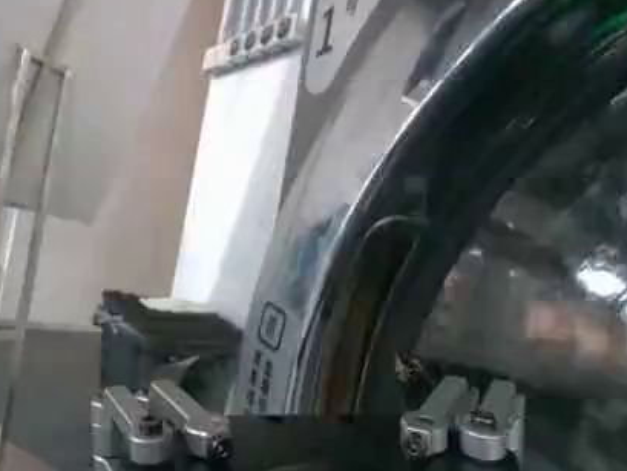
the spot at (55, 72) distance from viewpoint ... 103.4 centimeters
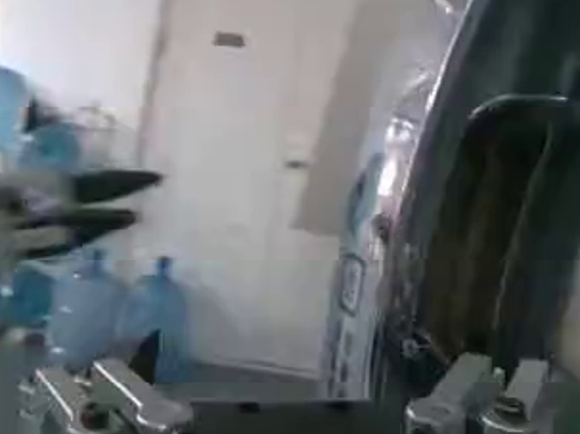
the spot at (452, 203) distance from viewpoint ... 23.1 centimeters
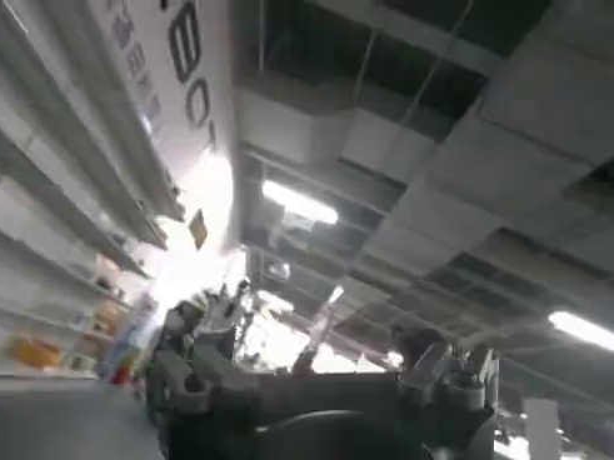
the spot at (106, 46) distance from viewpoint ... 195.0 centimeters
